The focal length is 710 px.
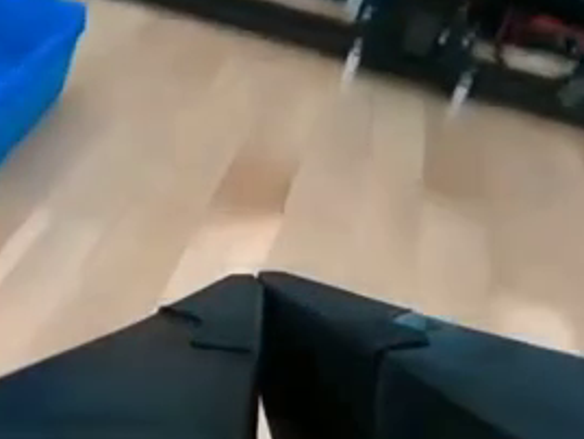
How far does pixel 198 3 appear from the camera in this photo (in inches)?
29.12

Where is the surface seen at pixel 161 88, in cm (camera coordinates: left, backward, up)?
(11.7, -61.1, 11.7)

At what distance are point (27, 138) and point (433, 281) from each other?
30.8 cm

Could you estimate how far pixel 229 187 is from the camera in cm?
51.5

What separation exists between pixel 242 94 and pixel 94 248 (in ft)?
0.83

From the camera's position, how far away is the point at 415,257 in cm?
50.6

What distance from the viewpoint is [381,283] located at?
1.555 feet

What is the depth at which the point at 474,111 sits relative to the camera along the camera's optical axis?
71.9 cm

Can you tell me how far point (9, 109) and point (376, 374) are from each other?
43.8 centimetres

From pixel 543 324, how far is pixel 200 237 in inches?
8.91

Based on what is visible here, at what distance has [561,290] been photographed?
514 millimetres

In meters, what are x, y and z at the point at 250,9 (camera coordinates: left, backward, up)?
(0.046, -0.746, 0.224)

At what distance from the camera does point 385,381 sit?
0.209ft

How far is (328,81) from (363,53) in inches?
1.97

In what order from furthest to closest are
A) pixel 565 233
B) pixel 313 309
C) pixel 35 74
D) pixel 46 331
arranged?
1. pixel 565 233
2. pixel 35 74
3. pixel 46 331
4. pixel 313 309

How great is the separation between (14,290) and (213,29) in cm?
43.7

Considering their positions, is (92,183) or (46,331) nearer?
(46,331)

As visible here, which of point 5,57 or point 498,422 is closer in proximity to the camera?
point 498,422

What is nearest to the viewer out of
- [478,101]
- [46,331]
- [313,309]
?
[313,309]

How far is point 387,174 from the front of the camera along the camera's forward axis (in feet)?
1.91

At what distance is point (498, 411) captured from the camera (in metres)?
0.05

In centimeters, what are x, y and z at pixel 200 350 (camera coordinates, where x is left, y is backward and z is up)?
(0.9, -6.5, -1.2)
